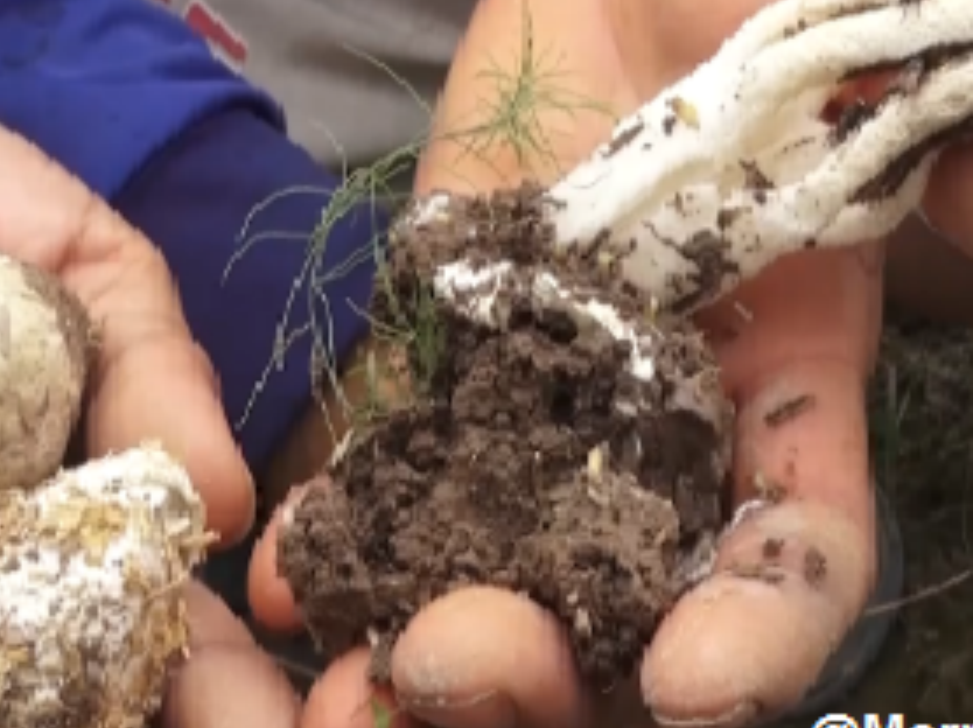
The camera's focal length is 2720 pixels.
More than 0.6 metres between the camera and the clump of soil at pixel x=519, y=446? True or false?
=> false
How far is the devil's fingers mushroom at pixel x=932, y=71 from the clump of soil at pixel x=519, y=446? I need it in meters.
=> about 0.088 metres
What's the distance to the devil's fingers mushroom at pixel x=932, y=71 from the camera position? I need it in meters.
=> about 0.429 metres
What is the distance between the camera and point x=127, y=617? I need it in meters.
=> about 0.408 metres
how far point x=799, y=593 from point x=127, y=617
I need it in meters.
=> about 0.101 metres
